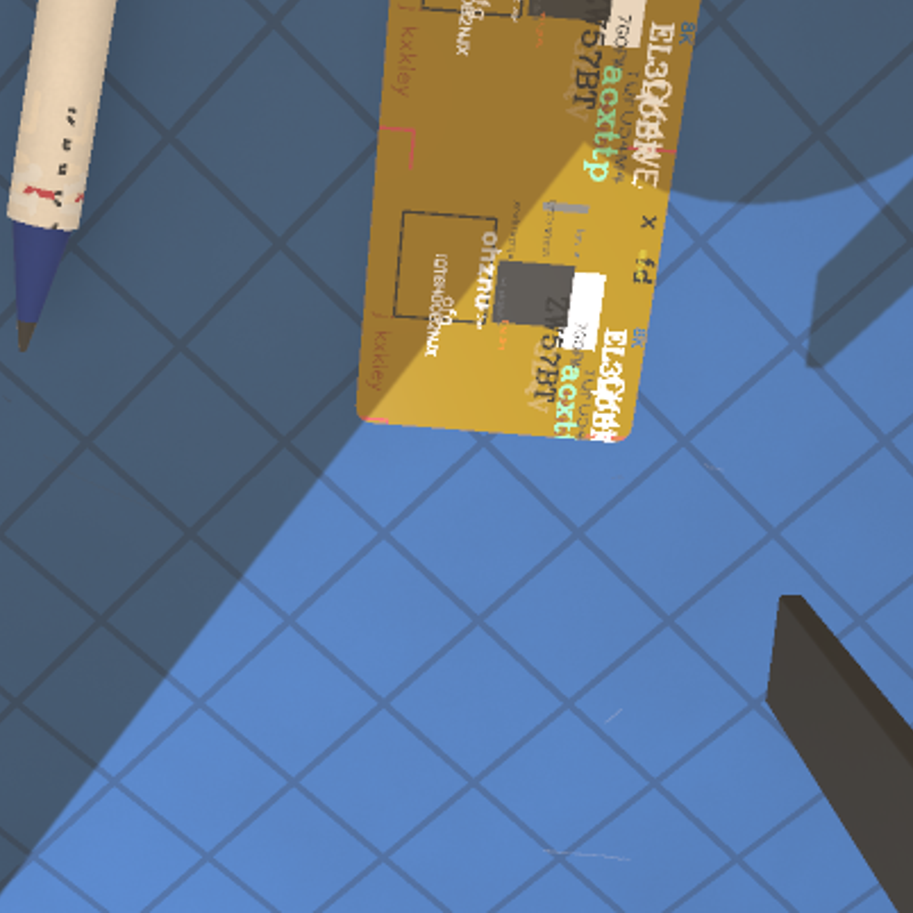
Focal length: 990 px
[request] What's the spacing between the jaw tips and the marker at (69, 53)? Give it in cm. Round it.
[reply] 11 centimeters.
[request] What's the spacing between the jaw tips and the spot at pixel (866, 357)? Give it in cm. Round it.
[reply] 12 centimeters.
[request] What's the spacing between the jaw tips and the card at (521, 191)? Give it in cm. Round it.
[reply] 9 centimeters.
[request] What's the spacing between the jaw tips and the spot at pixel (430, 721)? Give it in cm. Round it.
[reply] 9 centimeters.
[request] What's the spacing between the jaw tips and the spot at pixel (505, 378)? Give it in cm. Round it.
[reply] 7 centimeters.
